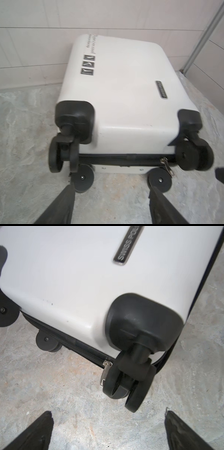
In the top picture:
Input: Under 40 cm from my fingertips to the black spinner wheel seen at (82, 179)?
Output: Yes.
